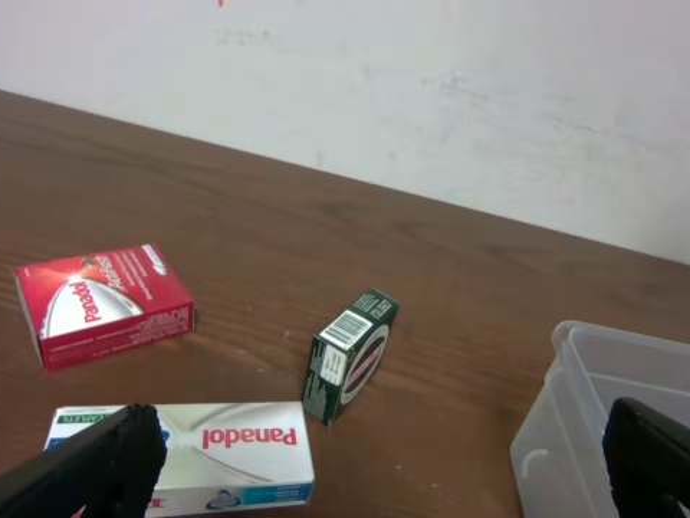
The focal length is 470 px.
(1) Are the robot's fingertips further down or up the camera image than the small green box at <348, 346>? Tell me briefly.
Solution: In the camera image, the robot's fingertips appear further down.
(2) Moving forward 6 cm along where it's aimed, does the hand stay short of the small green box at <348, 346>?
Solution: Yes
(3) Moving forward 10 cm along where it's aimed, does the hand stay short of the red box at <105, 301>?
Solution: Yes
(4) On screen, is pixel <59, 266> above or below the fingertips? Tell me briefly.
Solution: In the image, pixel <59, 266> is above the fingertips.
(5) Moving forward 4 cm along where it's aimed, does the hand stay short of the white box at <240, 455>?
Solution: Yes
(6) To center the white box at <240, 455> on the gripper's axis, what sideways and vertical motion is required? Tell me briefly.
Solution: You'd move 6 cm to the left and 12 cm down.
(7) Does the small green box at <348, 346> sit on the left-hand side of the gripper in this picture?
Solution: Yes
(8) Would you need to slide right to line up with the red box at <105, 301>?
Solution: No
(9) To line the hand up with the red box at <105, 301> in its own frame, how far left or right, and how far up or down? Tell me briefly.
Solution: Go 17 cm to the left and 8 cm down.
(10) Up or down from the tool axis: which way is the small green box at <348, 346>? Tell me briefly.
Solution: Move down.
